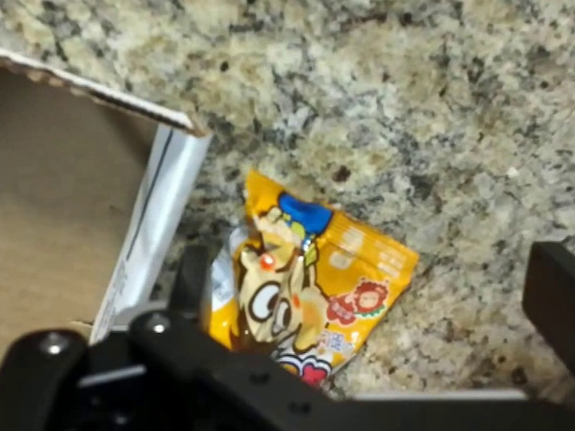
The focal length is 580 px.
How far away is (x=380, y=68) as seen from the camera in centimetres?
20.6

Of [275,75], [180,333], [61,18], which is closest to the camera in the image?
[180,333]

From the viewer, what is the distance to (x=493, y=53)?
0.215m

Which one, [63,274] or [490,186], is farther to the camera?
[490,186]

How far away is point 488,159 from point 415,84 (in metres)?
0.044

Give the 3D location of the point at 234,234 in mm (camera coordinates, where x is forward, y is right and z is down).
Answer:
(198, -18, 6)

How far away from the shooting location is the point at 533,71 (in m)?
0.221

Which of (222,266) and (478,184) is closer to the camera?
(222,266)

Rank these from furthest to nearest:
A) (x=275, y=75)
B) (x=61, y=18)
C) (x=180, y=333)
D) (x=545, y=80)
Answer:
(x=545, y=80) → (x=275, y=75) → (x=61, y=18) → (x=180, y=333)

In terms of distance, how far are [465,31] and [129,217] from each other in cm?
13.5

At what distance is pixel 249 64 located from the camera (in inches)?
7.64

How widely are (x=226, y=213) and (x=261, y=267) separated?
0.030m

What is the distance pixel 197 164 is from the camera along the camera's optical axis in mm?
162

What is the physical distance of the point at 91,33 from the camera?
179 mm

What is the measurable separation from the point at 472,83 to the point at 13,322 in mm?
185

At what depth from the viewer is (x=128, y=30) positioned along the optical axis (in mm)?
181

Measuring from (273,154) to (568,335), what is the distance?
108 mm

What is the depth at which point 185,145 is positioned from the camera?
0.157m

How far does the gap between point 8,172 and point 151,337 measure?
106mm

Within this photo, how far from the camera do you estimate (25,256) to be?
7.68 inches

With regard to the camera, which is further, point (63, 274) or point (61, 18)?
point (63, 274)

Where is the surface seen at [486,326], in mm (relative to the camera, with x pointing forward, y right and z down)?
(196, 66, 37)

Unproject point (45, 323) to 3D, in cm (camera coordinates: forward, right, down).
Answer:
(20.4, -8.6, 3.8)
